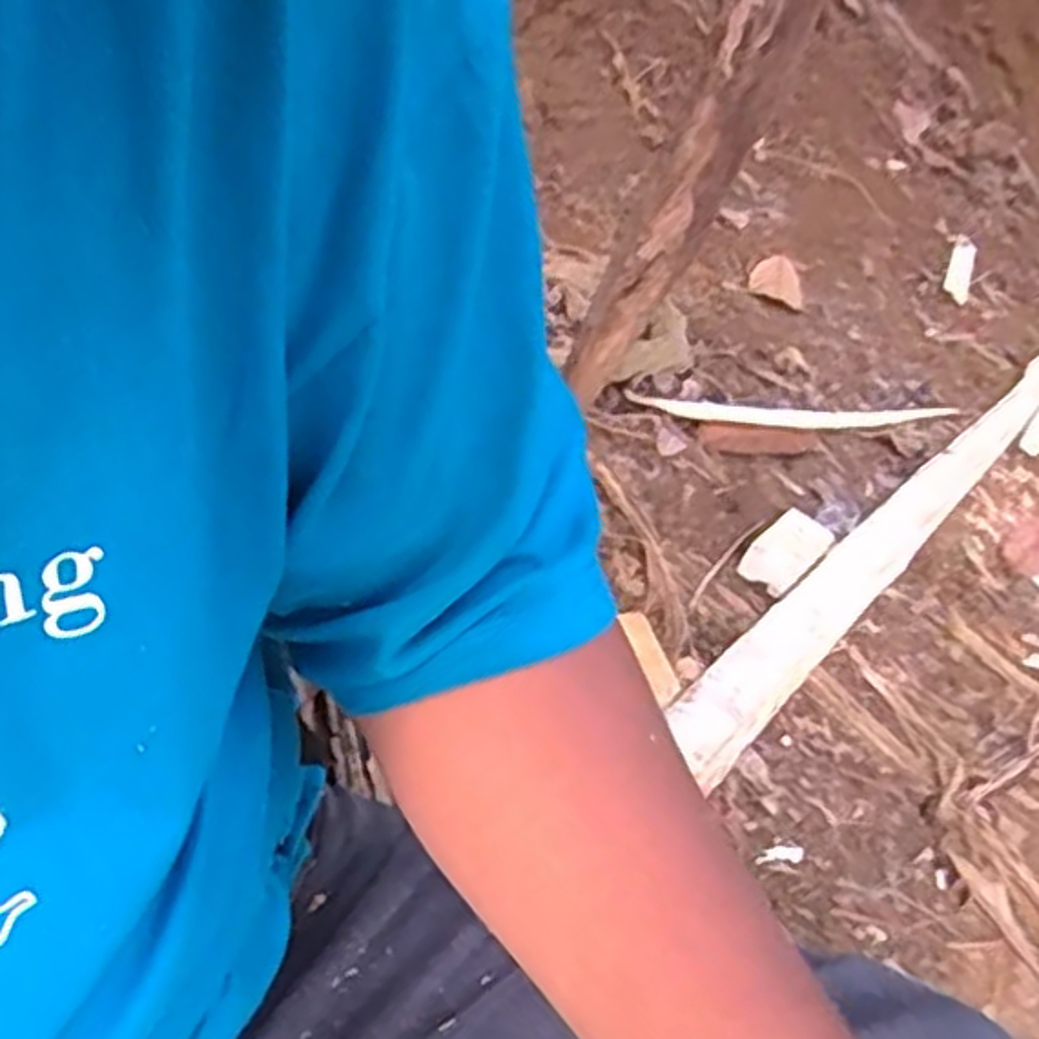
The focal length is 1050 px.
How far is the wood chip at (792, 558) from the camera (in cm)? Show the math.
Endpoints: (751, 584), (815, 520)
True span ≈ 7.7 cm
Apparent span = sqrt((815 - 751)^2 + (584 - 520)^2) = 91 px
Depth = focal length * true span / apparent span = 1050 * 7.7 / 91 = 88.8 cm
